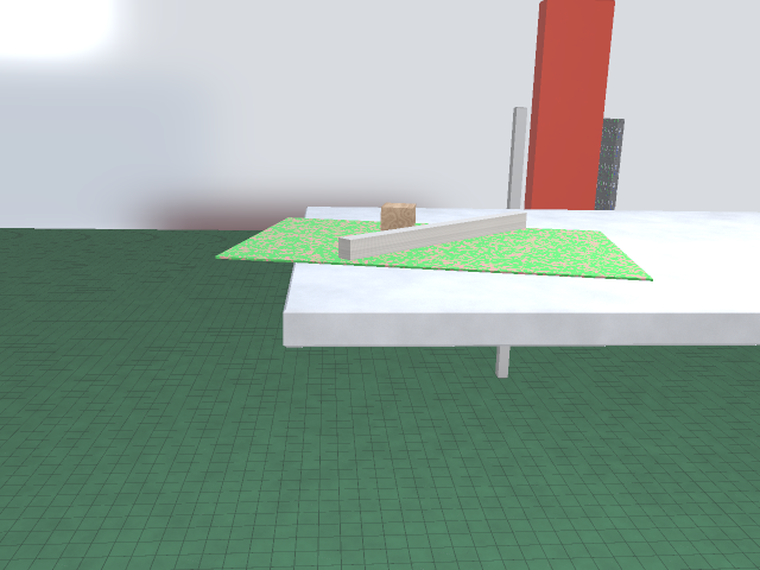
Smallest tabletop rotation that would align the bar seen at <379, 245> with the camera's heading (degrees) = 44
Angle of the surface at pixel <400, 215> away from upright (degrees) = 0
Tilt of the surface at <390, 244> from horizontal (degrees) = 90
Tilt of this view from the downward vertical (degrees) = 76
